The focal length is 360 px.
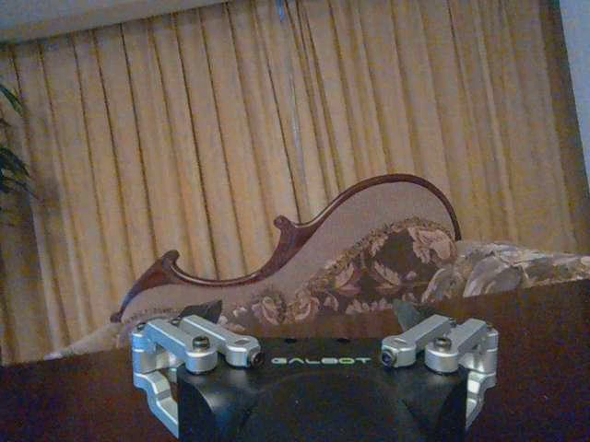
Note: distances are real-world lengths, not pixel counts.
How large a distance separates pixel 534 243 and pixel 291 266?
5.029 feet

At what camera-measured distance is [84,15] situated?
2035mm

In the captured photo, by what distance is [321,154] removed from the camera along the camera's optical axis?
2205 millimetres

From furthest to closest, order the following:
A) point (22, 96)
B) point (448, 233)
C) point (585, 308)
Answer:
point (22, 96)
point (448, 233)
point (585, 308)

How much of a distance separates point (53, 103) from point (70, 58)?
0.305 metres

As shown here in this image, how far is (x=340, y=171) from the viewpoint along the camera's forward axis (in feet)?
7.291

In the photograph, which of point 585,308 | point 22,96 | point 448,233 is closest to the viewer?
point 585,308

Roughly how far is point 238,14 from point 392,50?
0.975 metres

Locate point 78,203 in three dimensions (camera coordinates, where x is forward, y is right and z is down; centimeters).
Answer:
(228.9, -135.2, -12.4)

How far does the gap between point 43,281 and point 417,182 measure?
2.321 meters

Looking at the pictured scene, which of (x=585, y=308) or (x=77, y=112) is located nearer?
(x=585, y=308)

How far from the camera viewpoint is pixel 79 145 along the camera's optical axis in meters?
2.278

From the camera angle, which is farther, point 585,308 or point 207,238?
point 207,238

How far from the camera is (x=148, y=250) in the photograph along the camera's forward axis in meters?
2.283

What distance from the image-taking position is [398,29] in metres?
2.193

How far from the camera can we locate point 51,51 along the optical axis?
7.466 feet

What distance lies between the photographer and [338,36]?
7.265 feet

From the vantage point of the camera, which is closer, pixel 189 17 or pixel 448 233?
pixel 448 233

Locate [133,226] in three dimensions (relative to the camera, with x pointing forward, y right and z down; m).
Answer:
(2.281, -0.998, 0.017)

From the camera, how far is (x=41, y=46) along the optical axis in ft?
7.482

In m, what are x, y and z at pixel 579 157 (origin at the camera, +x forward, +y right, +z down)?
(2.125, 1.718, -0.396)

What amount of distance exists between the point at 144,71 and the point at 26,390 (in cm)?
222.8

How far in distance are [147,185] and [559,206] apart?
2.522 metres
